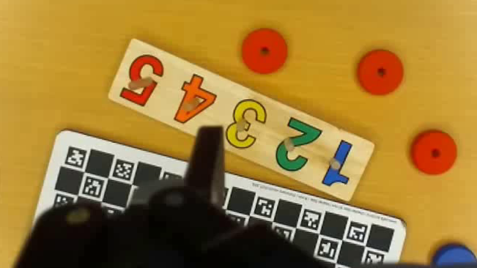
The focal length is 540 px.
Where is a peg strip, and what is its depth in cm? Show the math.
Location: (267, 134)
Edge pixels: (119, 67), (362, 174)
Apparent size = √((362 − 119)² + (174 − 67)²) = 266 px
Physical size ≈ 21.8 cm
Depth = focal length × physical size / apparent size = 540 × 21.8 / 266 = 44.3 cm
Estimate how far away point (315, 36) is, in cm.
44.2
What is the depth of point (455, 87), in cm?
44.6
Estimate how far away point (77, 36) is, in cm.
44.0
